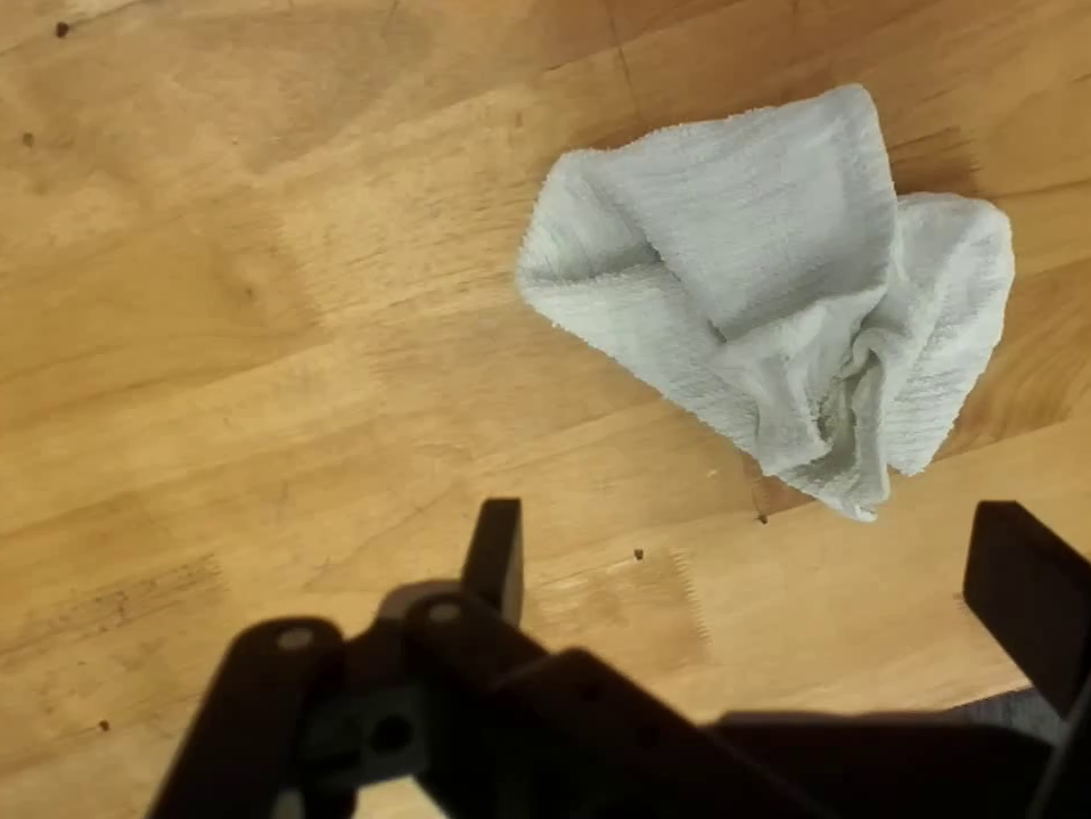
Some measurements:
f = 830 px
Tell me how wide the cloth is.
(A) 7 inches
(B) 16 inches
(A)
